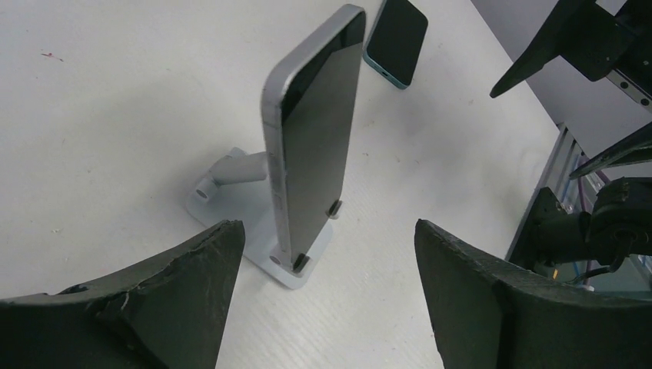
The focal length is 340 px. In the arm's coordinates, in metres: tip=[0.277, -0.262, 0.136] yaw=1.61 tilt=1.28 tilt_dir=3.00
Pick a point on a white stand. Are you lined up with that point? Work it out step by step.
White stand: pixel (229, 196)
Going straight down, the gripper lands at: (295, 241)
Gap right in the image ≈ -0.018 m
Gap up in the image ≈ 0.047 m
Image right, in the arm's axes = (cos(yaw), sin(yaw)) = (cos(1.61), sin(1.61)) = (-0.039, 0.999)
Image up, in the arm's axes = (-sin(yaw), cos(yaw)) = (-0.999, -0.039)
Move = gap right × image right + gap up × image up = -0.018 × (-0.039, 0.999) + 0.047 × (-0.999, -0.039) = (-0.046, -0.020) m
Goal = tip + move = (0.277, -0.262) + (-0.046, -0.020) = (0.231, -0.282) m
Length of the move = √((-0.046)² + (-0.020)²) = 0.050 m
Lined up (within 0.02 m)? 0.050 ≥ 0.02, so no
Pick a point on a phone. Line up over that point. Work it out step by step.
Phone: pixel (394, 42)
Going straight down, the gripper lands at: (295, 241)
Gap right in the image ≈ 0.157 m
Gap up in the image ≈ 0.274 m
Image right, in the arm's axes = (cos(yaw), sin(yaw)) = (cos(1.61), sin(1.61)) = (-0.039, 0.999)
Image up, in the arm's axes = (-sin(yaw), cos(yaw)) = (-0.999, -0.039)
Move = gap right × image right + gap up × image up = 0.157 × (-0.039, 0.999) + 0.274 × (-0.999, -0.039) = (-0.280, 0.146) m
Goal = tip + move = (0.277, -0.262) + (-0.280, 0.146) = (-0.003, -0.116) m
Length of the move = √((-0.280)² + 0.146²) = 0.316 m
Lined up before moving (within 0.02 m)? 0.316 ≥ 0.02, so no
